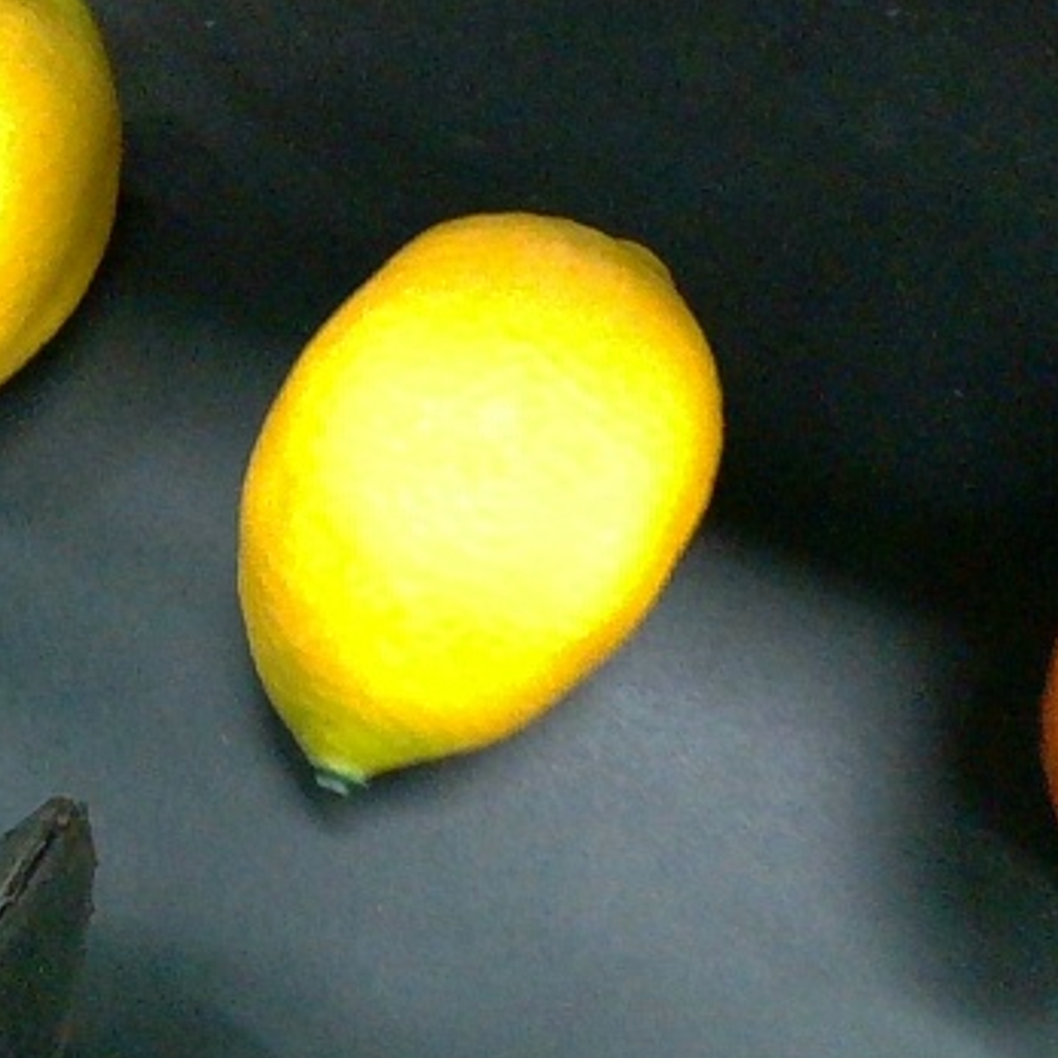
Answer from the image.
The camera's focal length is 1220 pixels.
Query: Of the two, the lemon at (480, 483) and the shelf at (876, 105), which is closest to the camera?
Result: lemon
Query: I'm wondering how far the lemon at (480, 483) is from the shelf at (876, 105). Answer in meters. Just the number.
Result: 0.144
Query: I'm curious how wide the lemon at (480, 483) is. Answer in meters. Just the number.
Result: 0.079
